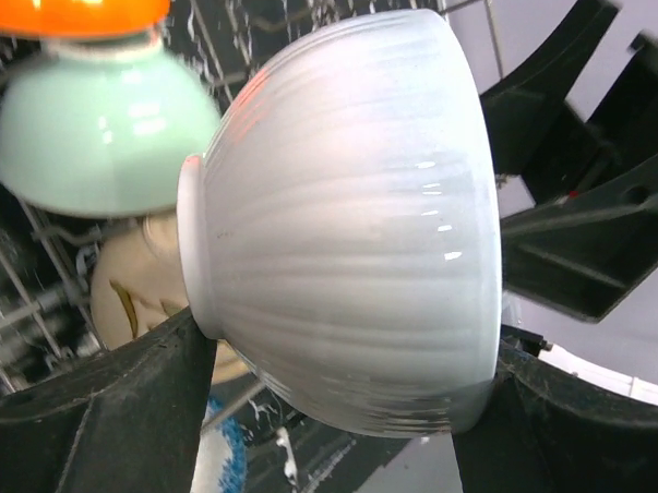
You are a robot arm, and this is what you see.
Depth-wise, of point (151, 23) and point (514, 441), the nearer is point (514, 441).
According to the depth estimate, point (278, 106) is 10 cm from the camera.
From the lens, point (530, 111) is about 25 cm away.
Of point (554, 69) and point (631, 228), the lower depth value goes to point (631, 228).
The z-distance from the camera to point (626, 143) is 22 cm.
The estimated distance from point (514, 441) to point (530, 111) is 21 cm.
